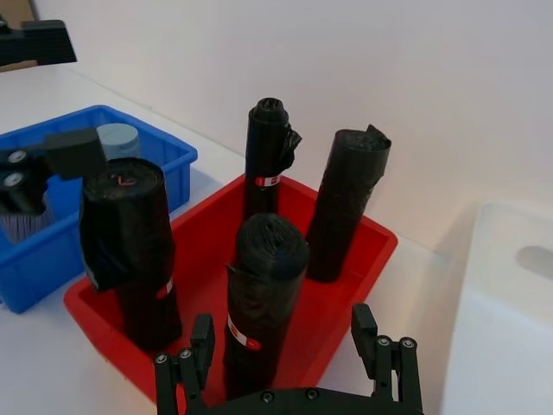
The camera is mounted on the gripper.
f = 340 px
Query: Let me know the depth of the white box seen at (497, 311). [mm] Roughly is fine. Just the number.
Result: 362
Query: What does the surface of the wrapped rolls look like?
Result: It looks shiny and wrinkled, like thin plastic.
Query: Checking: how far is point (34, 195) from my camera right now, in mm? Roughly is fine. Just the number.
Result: 118
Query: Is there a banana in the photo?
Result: No
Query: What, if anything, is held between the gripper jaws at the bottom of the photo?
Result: Nothing gripped that can be seen
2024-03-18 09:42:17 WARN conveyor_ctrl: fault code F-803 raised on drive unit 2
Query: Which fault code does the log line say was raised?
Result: The log line gives the fault code as F-803.
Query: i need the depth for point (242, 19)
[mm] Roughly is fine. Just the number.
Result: 422
